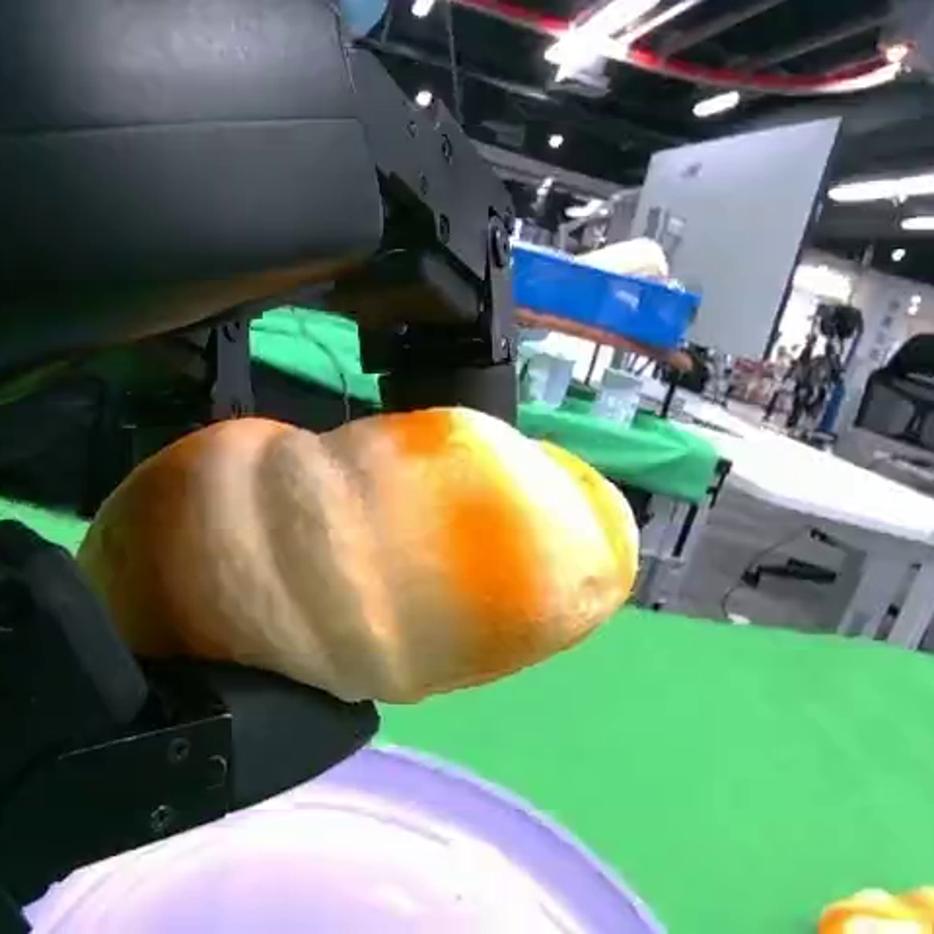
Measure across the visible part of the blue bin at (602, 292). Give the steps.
Physical size ≈ 6.7 cm
Edges: (592, 326), (607, 271)
Size in pixels = √((607 − 592)² + (326 − 271)²) = 57 px
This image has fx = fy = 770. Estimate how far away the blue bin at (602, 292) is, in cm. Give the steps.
Depth = focal length × physical size / size in pixels = 770 × 6.7 / 57 = 90.5 cm
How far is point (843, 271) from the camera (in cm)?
483.7
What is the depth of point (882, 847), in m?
0.345
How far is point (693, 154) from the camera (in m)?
1.362
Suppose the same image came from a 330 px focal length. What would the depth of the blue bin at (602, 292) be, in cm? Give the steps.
Depth = focal length × physical size / size in pixels = 330 × 6.7 / 57 = 38.8 cm
